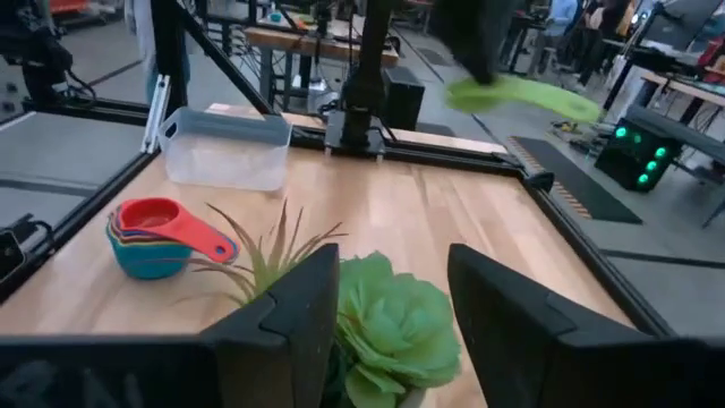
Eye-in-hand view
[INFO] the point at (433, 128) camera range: 352 cm
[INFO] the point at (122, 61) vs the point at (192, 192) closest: the point at (192, 192)
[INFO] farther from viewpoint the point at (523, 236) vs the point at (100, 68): the point at (100, 68)
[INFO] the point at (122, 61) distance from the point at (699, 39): 519 cm
